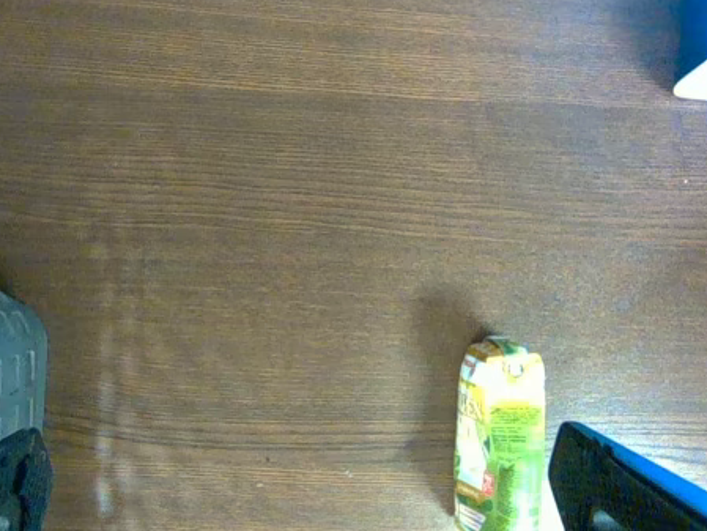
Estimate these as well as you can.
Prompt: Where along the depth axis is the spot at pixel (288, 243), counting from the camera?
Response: 15.0 in

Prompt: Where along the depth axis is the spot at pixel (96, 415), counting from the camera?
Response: 14.1 in

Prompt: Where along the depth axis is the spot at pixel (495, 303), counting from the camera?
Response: 15.5 in

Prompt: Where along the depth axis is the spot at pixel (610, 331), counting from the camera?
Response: 15.9 in

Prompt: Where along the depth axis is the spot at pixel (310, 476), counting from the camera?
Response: 14.7 in

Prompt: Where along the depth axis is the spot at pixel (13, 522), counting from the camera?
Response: 3.2 in

